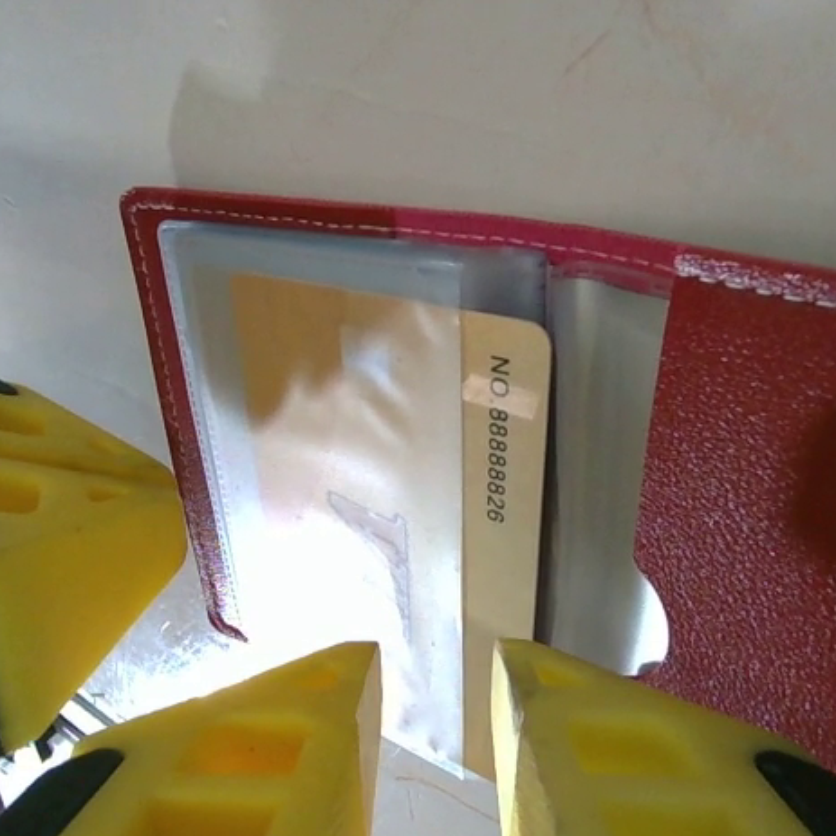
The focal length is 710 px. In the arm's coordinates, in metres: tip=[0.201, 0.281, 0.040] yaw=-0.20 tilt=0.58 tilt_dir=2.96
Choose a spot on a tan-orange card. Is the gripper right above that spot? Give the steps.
Tan-orange card: at (508, 513)
Going straight down, the gripper lands at: (505, 596)
Gap right in the picture ≈ 0.000 m
Gap up in the picture ≈ 0.015 m
Picture right, in the arm's axes = (cos(yaw), sin(yaw)) = (cos(-0.20), sin(-0.20)) = (0.980, -0.199)
Picture up, in the arm's axes = (-sin(yaw), cos(yaw)) = (0.199, 0.980)
Move = gap right × picture right + gap up × picture up = 0.000 × (0.980, -0.199) + 0.015 × (0.199, 0.980) = (0.003, 0.015) m
Target = tip + move = (0.201, 0.281) + (0.003, 0.015) = (0.204, 0.296) m
Length of the move = √(0.003² + 0.015²) = 0.015 m
Lined up (within 0.02 m)? 0.015 < 0.02, so yes
